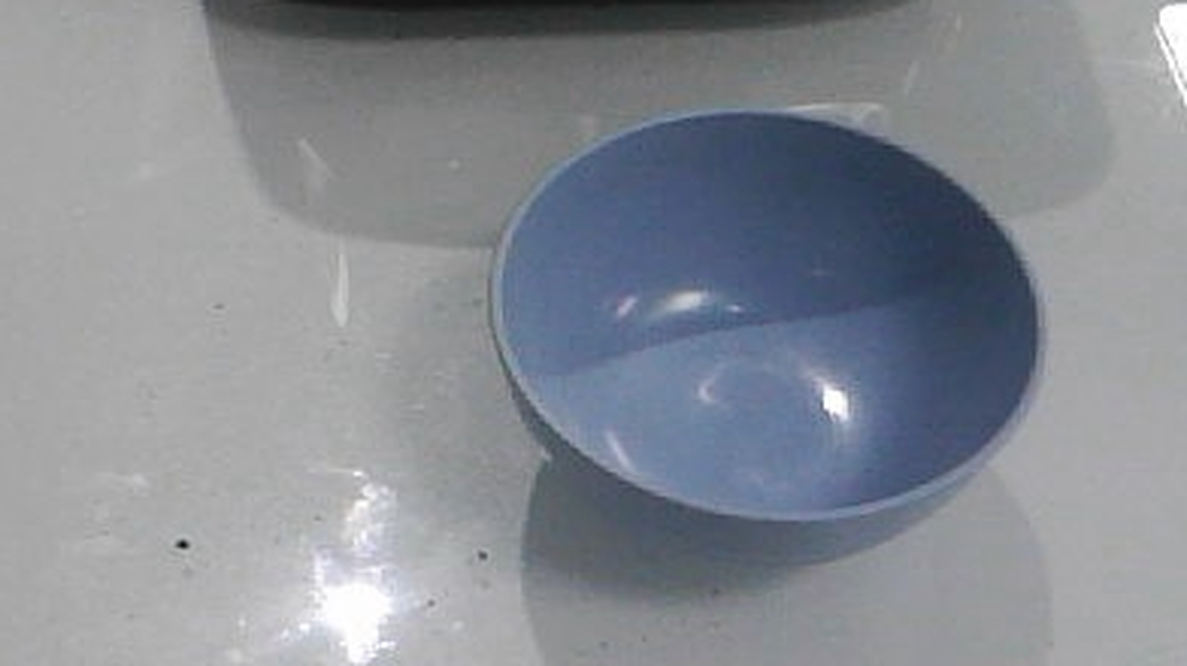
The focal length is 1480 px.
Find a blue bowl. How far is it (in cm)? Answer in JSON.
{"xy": [758, 313], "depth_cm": 42.6}
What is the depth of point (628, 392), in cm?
41.6
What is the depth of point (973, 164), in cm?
47.5
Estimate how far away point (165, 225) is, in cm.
45.5
